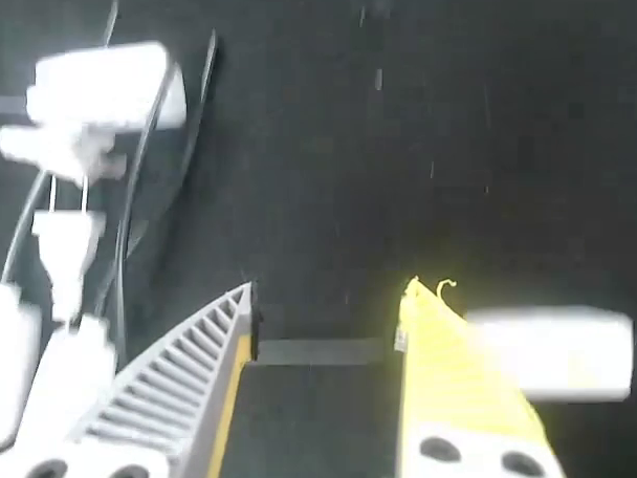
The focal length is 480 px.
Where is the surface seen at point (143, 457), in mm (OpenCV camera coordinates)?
(-26, 32, 70)

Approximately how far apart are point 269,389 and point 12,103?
0.519 feet

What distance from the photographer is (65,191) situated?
0.186m

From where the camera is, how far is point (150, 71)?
0.167 metres

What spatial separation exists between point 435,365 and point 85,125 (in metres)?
0.154

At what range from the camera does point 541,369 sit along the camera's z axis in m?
0.182

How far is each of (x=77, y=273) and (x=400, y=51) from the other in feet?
0.510

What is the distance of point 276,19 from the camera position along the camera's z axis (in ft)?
0.661

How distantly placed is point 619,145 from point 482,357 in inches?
5.65

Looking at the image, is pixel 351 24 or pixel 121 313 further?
pixel 351 24

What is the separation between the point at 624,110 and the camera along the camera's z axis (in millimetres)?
195

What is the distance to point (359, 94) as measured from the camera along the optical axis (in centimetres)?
19.7

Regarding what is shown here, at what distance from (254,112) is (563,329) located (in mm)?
147

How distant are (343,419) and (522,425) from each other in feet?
0.364

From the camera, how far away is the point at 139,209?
189mm

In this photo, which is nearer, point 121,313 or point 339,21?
point 121,313

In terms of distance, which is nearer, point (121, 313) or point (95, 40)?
point (121, 313)

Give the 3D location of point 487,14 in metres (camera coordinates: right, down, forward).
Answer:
(0.071, -0.095, 0.202)

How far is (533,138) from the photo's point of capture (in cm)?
19.3

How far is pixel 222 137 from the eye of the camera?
0.194 m

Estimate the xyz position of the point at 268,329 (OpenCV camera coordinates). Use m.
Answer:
(-0.019, 0.035, 0.185)
